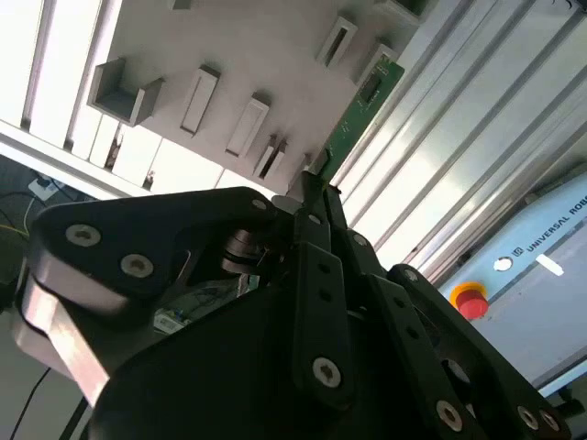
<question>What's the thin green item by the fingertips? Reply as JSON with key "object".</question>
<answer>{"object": "circuit board"}</answer>
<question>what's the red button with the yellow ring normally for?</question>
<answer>It's an emergency stop, used to halt the robot quickly.</answer>
<question>Could you check which is nearer to the camera, the grey fixture plate at pixel 249,47 or the spot at 232,310? Use a full sentence.</question>
<answer>Looking at the grey fixture plate at pixel 249,47 and the spot at 232,310, what sits nearer the lens is the spot at 232,310.</answer>
<question>Work out how much farther the spot at 530,24 lies from the camera than the spot at 221,390 does. Use a full sentence.</question>
<answer>The range offset of the spot at 530,24 beyond the spot at 221,390 is 8.5 in.</answer>
<question>Camera-wise, the spot at 493,164 or the spot at 166,288, which is closer? Use a full sentence.</question>
<answer>Comparing how far the spot at 493,164 and the spot at 166,288 are from the camera, the nearer is the spot at 166,288.</answer>
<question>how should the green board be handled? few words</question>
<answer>By its edges, gently, with ESD protection.</answer>
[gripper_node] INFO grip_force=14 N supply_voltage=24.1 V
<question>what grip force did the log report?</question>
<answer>The log reported a grip force of 14 N.</answer>
